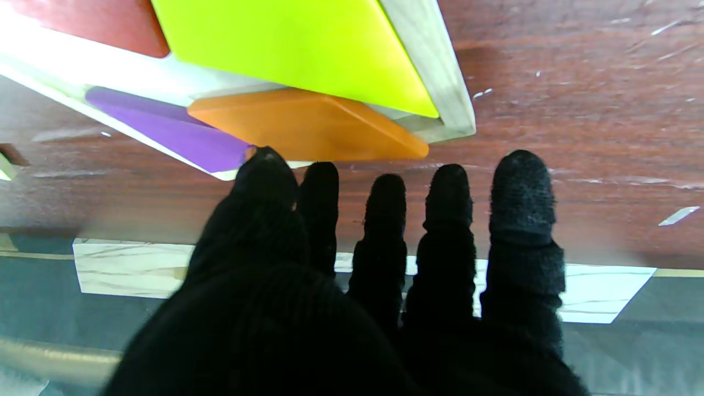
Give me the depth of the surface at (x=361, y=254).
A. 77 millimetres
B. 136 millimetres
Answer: B
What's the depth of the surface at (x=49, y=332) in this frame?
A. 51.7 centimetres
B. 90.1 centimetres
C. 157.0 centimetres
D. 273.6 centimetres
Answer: A
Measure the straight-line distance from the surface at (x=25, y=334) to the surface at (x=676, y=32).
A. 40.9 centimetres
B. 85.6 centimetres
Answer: B
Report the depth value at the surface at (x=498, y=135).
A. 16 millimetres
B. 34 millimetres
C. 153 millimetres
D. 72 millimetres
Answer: C
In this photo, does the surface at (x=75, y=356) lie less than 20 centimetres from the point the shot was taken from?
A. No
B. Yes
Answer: A
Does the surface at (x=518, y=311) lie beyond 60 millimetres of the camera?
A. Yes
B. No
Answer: A
